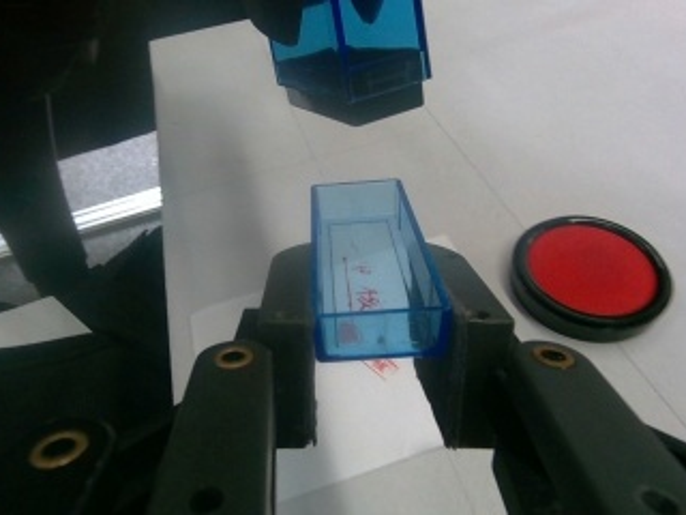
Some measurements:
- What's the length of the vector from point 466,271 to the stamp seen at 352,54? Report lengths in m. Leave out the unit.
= 0.052
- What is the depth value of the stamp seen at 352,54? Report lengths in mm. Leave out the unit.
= 100
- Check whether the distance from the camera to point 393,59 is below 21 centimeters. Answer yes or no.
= yes
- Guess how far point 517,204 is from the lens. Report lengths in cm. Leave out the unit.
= 27.2
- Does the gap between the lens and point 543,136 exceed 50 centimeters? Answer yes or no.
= no
